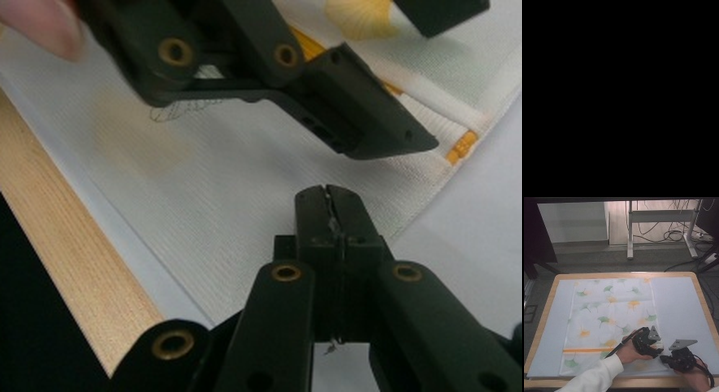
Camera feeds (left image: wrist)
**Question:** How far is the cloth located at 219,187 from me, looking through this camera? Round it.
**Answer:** The depth is 0.13 m.

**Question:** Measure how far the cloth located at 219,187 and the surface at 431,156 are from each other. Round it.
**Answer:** Around 0.07 m.

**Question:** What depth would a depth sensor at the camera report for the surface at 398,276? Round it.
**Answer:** The depth is 0.06 m.

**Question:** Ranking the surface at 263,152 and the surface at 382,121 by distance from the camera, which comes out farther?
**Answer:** Farther: the surface at 263,152

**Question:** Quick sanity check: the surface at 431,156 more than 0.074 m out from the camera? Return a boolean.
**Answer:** true

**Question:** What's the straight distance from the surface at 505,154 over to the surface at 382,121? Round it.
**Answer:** Around 0.05 m.

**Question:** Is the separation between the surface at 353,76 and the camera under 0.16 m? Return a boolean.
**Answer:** true

